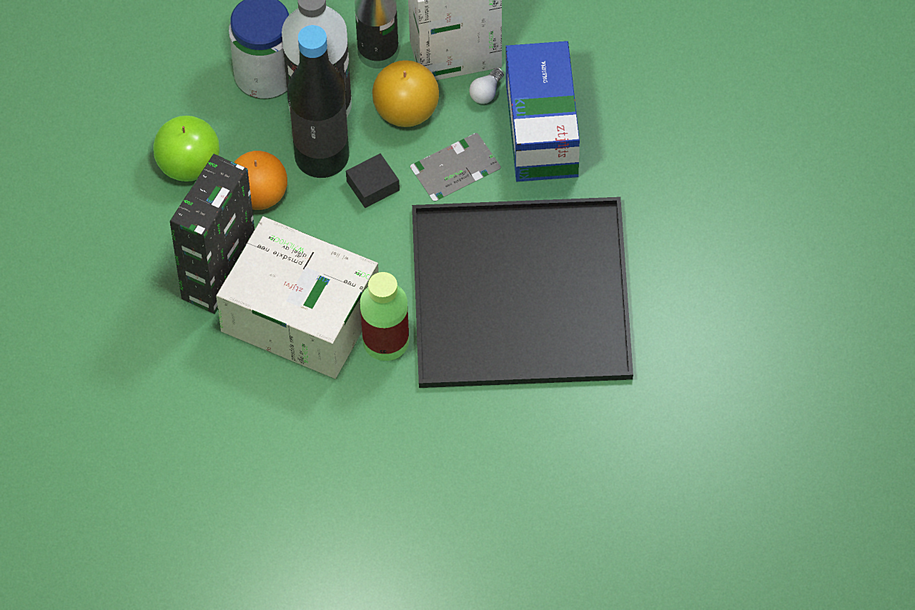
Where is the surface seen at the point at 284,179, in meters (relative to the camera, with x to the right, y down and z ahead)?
(-0.187, -0.136, 4.041)

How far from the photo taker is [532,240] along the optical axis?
159.17 inches

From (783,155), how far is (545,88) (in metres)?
0.275

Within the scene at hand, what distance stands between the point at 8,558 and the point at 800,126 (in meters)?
0.991

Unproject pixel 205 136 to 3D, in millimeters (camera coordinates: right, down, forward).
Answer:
(-273, -182, 4047)

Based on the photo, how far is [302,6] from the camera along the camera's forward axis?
3.956 m

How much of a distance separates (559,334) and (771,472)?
10.81 inches

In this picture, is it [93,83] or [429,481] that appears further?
[93,83]

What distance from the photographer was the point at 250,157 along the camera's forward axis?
4036mm

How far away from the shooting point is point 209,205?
12.736ft

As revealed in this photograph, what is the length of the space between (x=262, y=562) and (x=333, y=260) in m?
0.333

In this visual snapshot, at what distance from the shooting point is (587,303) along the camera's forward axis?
4.002m

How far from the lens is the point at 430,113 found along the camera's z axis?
409.3 centimetres

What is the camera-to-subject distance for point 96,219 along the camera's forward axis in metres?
4.066

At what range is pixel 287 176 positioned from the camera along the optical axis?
409.1 cm

